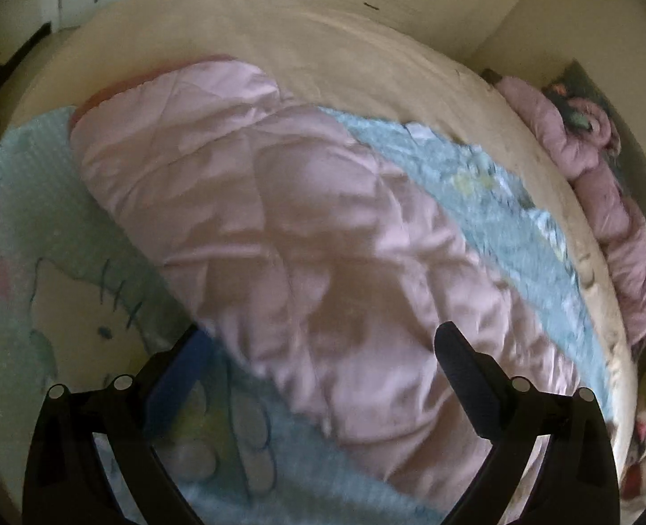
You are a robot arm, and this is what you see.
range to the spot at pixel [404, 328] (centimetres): 11.4
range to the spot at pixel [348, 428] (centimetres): 9.0
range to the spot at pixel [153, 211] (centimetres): 10.6
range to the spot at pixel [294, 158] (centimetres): 13.5
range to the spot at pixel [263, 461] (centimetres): 9.2
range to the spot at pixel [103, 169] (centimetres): 10.1
